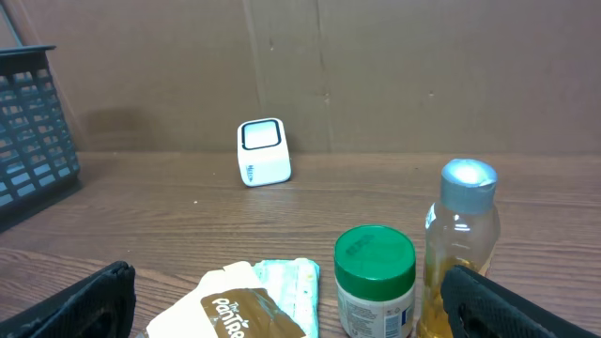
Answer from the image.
Measured sideways from the fingers, the position of the jar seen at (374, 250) is 6.1 cm to the right.
Relative to my fingers, the green packet is on my left.
Along the tool axis, the green packet sits beyond the tool tip by 15.8 cm.
The fingertips would draw level with the jar after a forward move of 12.5 cm.
